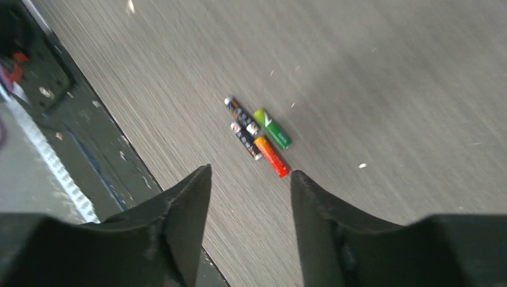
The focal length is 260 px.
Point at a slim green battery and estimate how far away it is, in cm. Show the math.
Position in the image: (265, 121)
Edge pixels: (256, 111), (288, 146)
Apparent span = √((288 − 256)² + (146 − 111)²) = 47 px
Actual span ≈ 4.3 cm
Depth = focal length × actual span ÷ apparent span = 260 × 4.3 ÷ 47 = 23.8 cm
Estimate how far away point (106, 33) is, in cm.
27.7
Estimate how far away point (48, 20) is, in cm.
29.7
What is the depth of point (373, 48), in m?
0.206
